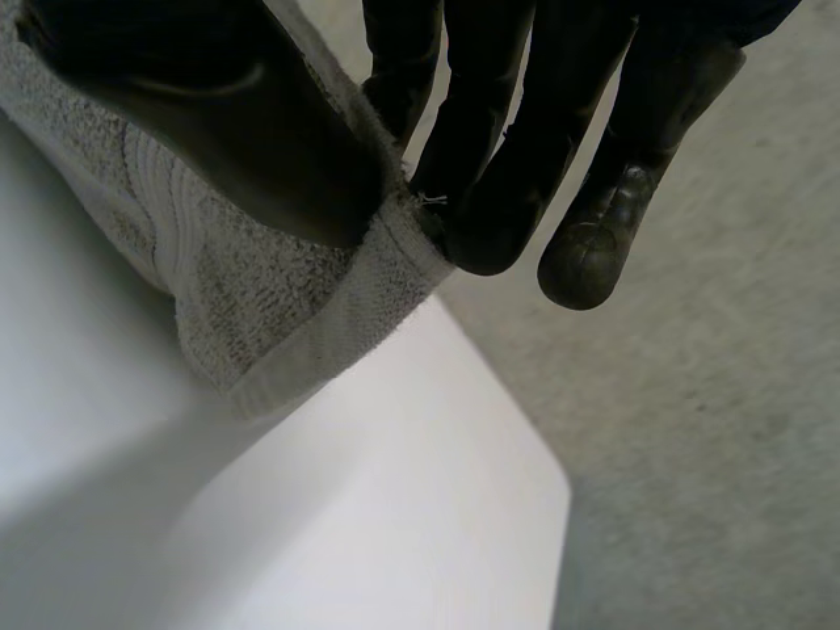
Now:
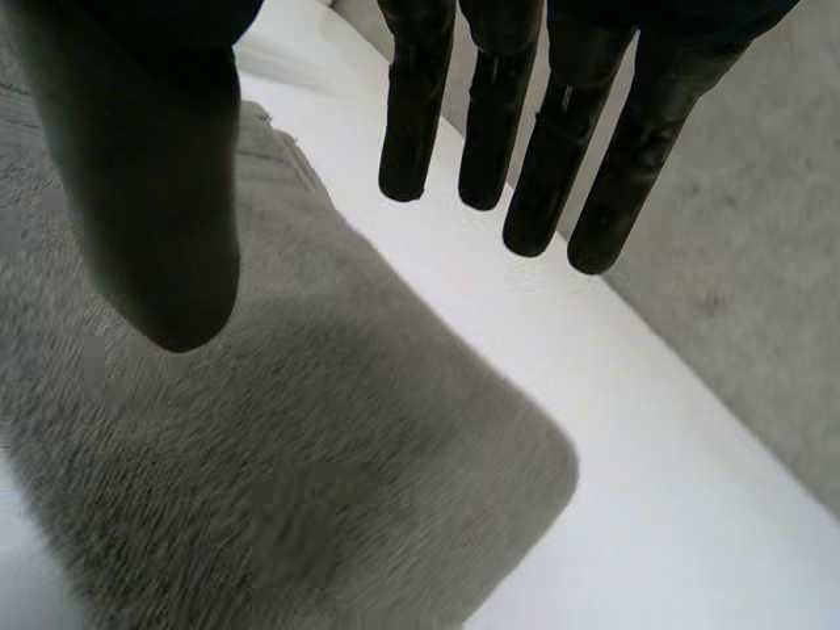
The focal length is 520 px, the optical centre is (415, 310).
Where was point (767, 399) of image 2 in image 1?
[465, 292]
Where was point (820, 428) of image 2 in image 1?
[496, 314]
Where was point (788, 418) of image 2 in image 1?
[477, 306]
